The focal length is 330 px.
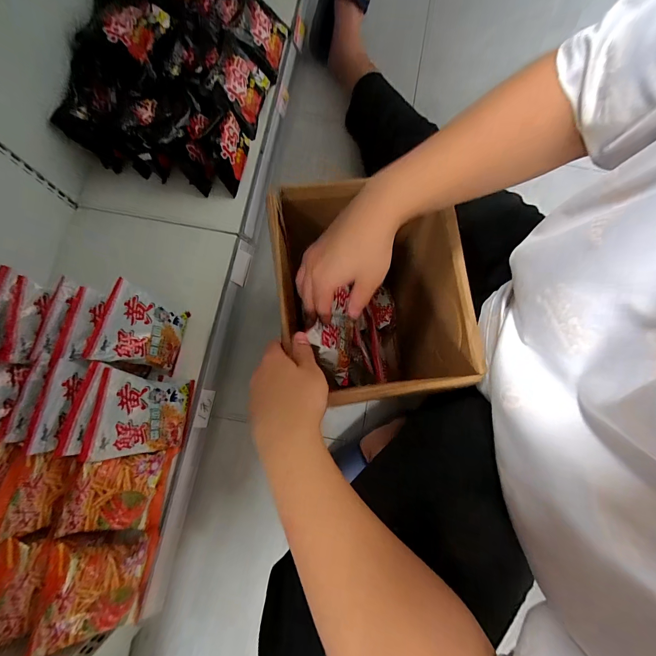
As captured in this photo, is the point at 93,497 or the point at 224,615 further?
the point at 224,615

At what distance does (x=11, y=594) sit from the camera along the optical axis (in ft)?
1.401

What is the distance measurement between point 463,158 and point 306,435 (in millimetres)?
314

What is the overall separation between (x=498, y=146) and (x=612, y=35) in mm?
101

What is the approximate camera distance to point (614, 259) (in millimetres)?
237

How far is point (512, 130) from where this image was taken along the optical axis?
1.057 ft

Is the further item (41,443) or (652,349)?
(41,443)

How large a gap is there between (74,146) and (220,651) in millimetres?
965

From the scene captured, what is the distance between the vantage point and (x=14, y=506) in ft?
1.464

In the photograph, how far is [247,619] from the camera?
55.7 cm

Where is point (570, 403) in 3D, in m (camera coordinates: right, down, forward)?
(0.203, 0.064, 0.273)

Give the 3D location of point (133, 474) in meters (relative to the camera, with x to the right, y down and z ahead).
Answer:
(-0.302, 0.228, 0.504)

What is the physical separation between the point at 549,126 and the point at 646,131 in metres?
0.099

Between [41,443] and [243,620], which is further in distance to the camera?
[243,620]

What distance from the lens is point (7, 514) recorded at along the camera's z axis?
0.443m

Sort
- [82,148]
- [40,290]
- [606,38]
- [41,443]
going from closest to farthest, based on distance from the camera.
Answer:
1. [606,38]
2. [41,443]
3. [40,290]
4. [82,148]

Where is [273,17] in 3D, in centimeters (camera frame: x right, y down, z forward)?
(-11.9, -68.3, 72.0)

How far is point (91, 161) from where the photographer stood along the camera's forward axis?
65.0 centimetres

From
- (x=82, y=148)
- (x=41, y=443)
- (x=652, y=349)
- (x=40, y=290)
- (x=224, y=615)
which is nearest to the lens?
(x=652, y=349)

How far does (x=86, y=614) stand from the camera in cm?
44.4

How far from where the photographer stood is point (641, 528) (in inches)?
7.15

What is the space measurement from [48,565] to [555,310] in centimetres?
69.1

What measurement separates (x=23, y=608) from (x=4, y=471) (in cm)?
17.9
